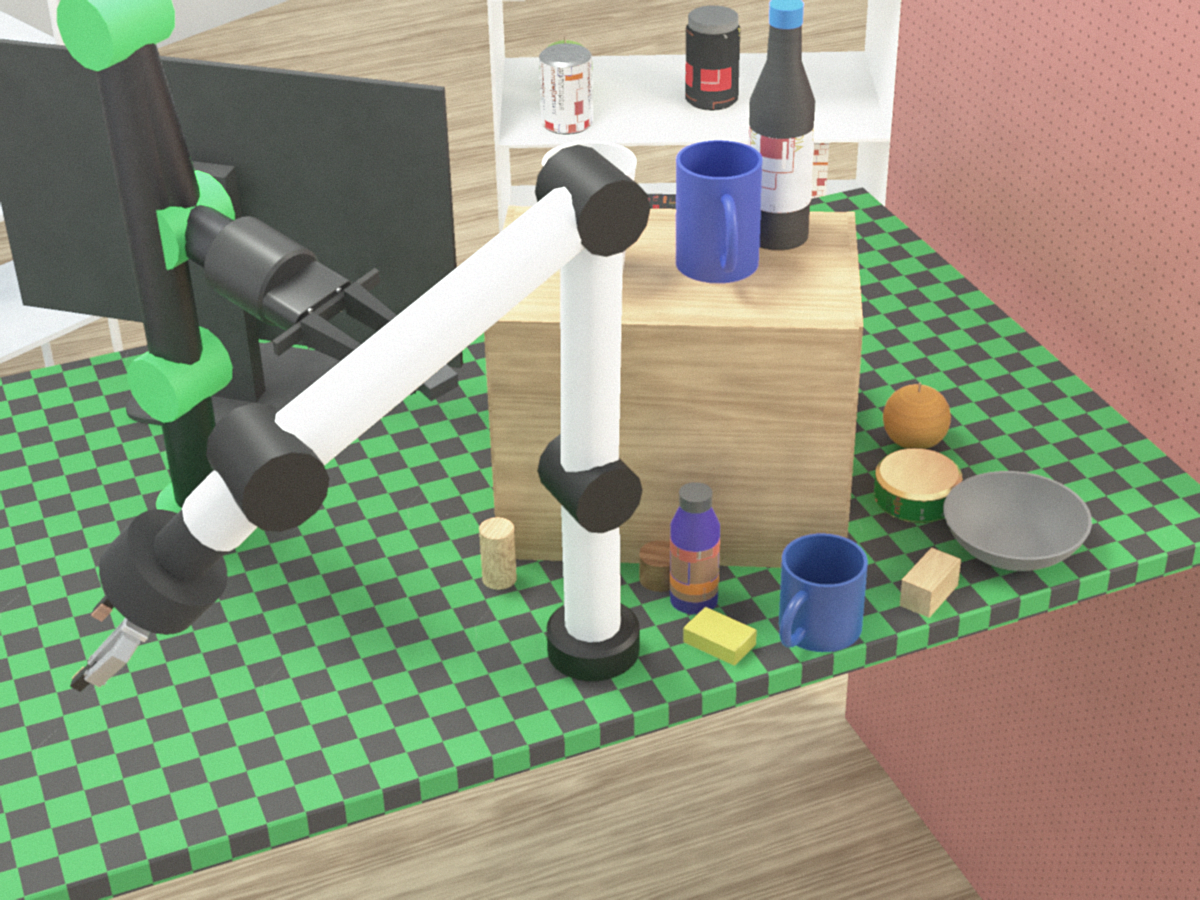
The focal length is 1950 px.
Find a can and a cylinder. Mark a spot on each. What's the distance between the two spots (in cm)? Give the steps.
Can: at (915, 484), depth ≈ 191.8 cm
Cylinder: at (655, 566), depth ≈ 182.8 cm
Difference across the image ≈ 26.8 cm
Depth difference = 191.8 - 182.8 = 9.0 cm
Distance = sqrt(difference across the image^2 + depth difference^2) = sqrt(26.8^2 + 9.0^2) = 28.3 cm
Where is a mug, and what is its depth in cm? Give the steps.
Position in the image: (821, 605)
Edge pixels: (819, 651), (825, 534)
Size in the image = sqrt((825 - 819)^2 + (651 - 534)^2) = 117 px
Actual size ≈ 10.8 cm
Depth = focal length * actual size / size in the image = 1950 * 10.8 / 117 = 180.0 cm
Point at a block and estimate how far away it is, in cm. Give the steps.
Position in the image: (930, 582)
Edge pixels: (907, 607), (952, 556)
Size in the image = sqrt((952 - 907)^2 + (607 - 556)^2) = 68 px
Actual size ≈ 6.5 cm
Depth = focal length * actual size / size in the image = 1950 * 6.5 / 68 = 186.4 cm
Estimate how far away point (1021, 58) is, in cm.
216.2
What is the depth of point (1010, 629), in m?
2.50
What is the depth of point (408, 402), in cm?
211.1
